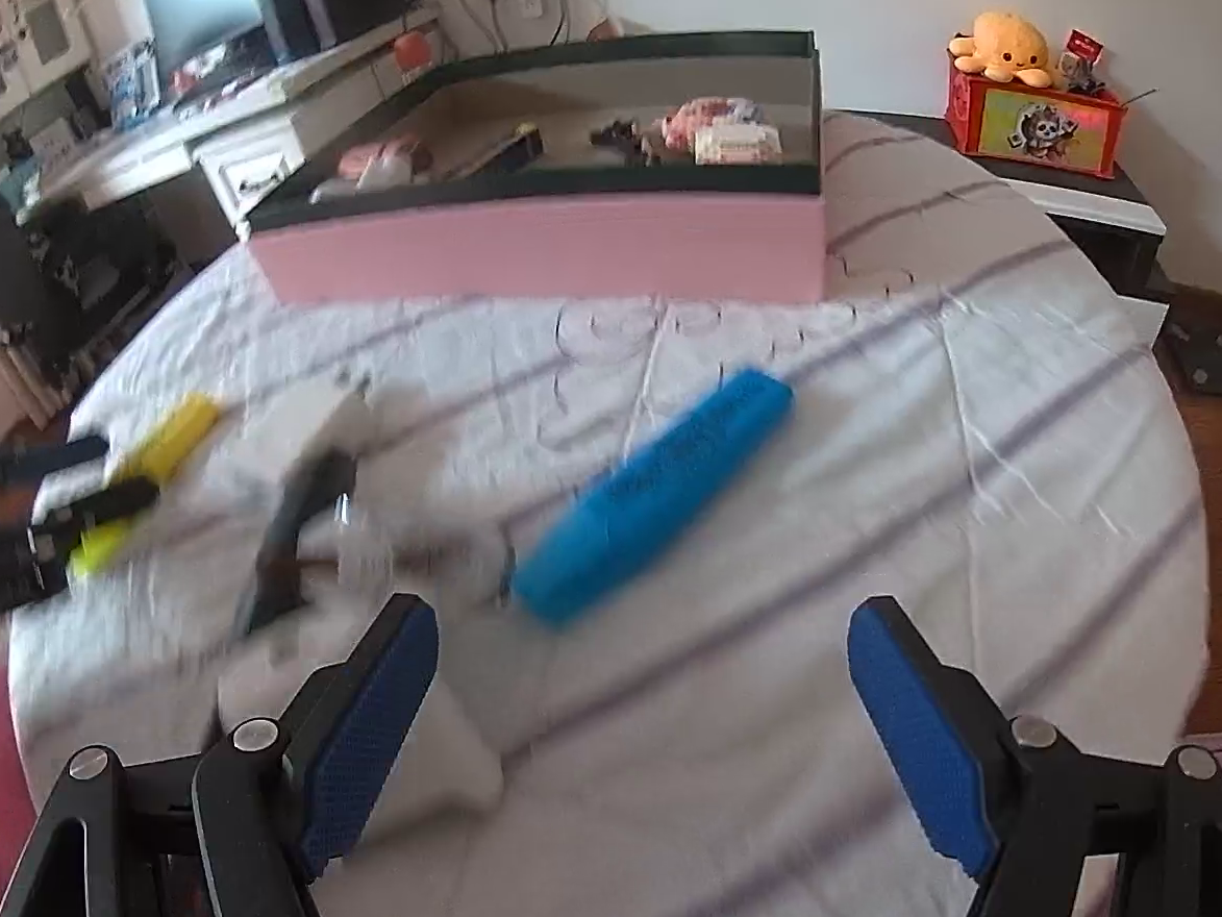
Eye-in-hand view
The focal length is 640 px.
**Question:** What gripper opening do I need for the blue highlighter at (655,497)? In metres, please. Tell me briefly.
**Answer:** About 0.027 m, judging by the image.

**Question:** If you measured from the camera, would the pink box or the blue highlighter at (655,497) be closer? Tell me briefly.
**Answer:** The blue highlighter, by the look of it.

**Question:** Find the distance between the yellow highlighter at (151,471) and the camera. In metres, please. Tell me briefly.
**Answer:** Close to 0.220 m.

